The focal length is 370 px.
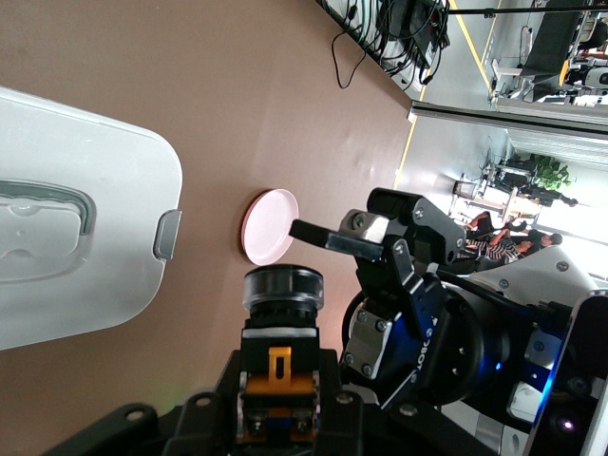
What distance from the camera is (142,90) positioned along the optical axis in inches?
21.11

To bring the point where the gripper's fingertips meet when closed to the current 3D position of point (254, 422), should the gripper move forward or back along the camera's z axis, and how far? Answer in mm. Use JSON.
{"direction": "back", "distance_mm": 37}

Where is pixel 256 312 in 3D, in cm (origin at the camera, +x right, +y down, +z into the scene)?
(-2.1, 3.3, 15.3)

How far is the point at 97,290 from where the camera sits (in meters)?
0.408

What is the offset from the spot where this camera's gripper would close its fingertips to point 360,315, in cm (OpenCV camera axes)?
(3.8, -1.9, 2.4)

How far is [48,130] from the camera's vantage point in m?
0.326

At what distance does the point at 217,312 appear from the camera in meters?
0.814

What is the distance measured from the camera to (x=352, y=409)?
0.366ft

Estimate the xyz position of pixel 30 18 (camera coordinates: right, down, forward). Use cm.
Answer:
(-31.1, -24.0, 41.2)

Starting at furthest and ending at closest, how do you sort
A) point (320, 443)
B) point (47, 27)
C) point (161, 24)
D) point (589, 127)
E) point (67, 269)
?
1. point (589, 127)
2. point (161, 24)
3. point (47, 27)
4. point (67, 269)
5. point (320, 443)

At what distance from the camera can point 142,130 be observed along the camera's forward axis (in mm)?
400

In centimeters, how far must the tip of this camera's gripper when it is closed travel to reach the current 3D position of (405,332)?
6.6

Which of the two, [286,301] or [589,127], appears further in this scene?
[589,127]

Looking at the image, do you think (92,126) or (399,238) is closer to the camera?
(399,238)

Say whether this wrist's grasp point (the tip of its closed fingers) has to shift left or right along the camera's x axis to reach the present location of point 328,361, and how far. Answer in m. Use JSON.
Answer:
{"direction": "right", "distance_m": 0.019}

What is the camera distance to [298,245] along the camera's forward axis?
1.005 metres

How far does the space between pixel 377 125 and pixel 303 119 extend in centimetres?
39.1

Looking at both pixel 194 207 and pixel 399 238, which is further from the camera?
pixel 194 207

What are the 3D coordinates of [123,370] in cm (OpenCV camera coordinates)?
(-32.8, 24.7, 65.4)

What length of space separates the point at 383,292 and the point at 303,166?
74.6cm

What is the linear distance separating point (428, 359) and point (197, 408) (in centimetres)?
12.5

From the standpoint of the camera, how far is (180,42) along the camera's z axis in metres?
0.560

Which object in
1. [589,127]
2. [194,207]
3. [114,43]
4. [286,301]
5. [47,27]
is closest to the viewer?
[286,301]

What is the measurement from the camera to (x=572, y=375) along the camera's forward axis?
14.6cm

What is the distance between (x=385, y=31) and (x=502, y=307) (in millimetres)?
1025

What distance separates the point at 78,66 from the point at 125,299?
300mm

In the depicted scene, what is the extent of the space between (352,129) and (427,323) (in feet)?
3.046
